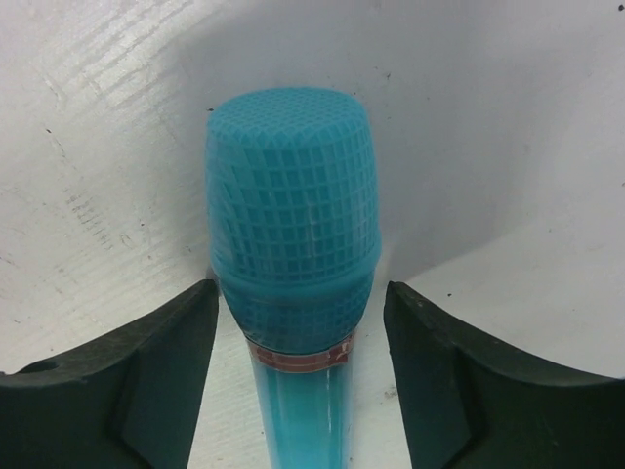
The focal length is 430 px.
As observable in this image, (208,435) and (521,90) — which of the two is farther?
(208,435)

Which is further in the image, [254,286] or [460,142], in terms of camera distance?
[460,142]

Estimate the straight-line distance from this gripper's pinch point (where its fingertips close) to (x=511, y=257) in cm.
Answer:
7.6

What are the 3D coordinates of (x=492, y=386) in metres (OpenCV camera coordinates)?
(0.027, 0.023, 0.063)

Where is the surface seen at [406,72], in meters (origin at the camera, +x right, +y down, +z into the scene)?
(0.025, -0.044, 0.114)

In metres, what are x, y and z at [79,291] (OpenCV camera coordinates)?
(-0.080, 0.020, 0.144)

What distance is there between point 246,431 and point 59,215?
124 millimetres

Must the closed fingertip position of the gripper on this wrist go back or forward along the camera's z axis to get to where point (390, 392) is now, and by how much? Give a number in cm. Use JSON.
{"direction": "forward", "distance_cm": 3.6}

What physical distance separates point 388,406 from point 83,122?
6.45 inches

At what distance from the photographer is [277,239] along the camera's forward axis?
9.0 centimetres

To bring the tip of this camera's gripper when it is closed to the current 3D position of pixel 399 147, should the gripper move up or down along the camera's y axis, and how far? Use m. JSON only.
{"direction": "up", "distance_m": 0.044}

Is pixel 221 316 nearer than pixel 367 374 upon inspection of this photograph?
Yes

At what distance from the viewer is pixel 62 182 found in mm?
123

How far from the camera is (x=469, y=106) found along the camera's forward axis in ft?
0.396

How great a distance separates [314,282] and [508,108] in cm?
7.8

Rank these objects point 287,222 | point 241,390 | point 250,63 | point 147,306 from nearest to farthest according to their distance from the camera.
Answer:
1. point 287,222
2. point 250,63
3. point 147,306
4. point 241,390

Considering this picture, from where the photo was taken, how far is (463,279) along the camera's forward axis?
154mm

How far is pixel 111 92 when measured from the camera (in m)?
0.111

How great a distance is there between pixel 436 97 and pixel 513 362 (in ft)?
0.244

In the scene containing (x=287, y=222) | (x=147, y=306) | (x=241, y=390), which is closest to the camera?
(x=287, y=222)

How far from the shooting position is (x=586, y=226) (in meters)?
0.146

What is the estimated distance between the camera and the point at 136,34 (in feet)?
0.341

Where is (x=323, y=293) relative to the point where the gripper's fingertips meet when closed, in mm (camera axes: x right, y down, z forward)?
(7, -4, -52)

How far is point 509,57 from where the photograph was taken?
114 millimetres

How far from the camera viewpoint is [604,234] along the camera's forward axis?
14.9 centimetres
